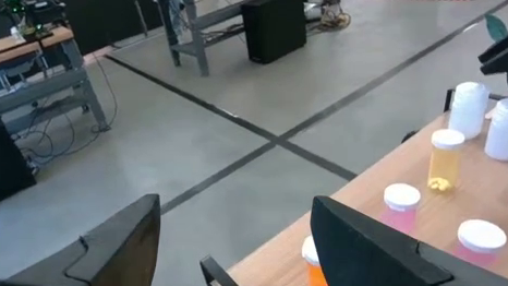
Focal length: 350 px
Q1. After a horizontal flip of the picture, which one should I tell a viewer is the rightmost, the white cap at (481, 235) or the pink bottle at (402, 195)?
A1. The pink bottle.

Q2. Sweeping across the image from its left edge, which of the pink bottle at (402, 195) or the white cap at (481, 235) would the gripper draw level with first?
A2. The pink bottle.

Q3. Once the picture is rotated 180 degrees, which would have the larger top-origin y pixel value, the white cap at (481, 235) or the yellow bottle at (446, 138)?
A3. The yellow bottle.

Q4. If pixel rows were numbered from the bottom of the photo upward, which of the white-capped bottle at (471, 97) or the pink bottle at (402, 195) would sit on a higher-numbered row?
A4. The white-capped bottle.

Q5. Would a stick that only spans the distance from the camera to the white cap at (481, 235) be long enough to touch the white-capped bottle at (471, 97) from the camera?
A5. No.

